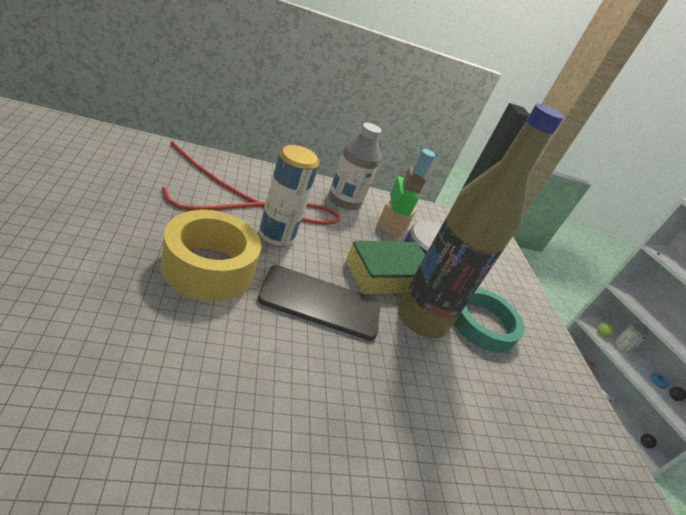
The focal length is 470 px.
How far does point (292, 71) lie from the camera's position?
104.6cm

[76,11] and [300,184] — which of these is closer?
[300,184]

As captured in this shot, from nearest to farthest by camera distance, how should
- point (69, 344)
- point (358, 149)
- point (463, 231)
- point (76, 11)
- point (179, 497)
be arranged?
1. point (179, 497)
2. point (69, 344)
3. point (463, 231)
4. point (358, 149)
5. point (76, 11)

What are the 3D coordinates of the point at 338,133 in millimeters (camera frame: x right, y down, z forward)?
(-12, -303, 1149)

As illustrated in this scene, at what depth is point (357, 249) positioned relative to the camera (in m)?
0.646

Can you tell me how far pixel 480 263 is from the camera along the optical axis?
531 millimetres

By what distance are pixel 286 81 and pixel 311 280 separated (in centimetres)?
62.5

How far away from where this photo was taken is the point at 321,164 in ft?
3.935

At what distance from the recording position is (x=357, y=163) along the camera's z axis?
2.408 feet

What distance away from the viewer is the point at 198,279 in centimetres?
51.8

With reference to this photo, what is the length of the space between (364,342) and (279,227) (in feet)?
0.625

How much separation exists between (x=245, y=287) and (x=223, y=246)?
0.074 meters

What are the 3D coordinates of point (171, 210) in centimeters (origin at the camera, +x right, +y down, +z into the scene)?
(-23.3, -6.4, 64.1)

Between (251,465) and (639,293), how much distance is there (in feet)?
6.776

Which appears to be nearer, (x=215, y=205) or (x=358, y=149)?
(x=215, y=205)

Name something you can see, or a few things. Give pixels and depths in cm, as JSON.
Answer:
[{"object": "can", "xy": [288, 195], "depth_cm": 59.7}]

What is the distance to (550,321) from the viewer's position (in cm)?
72.6

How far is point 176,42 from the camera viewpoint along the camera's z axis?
989 mm
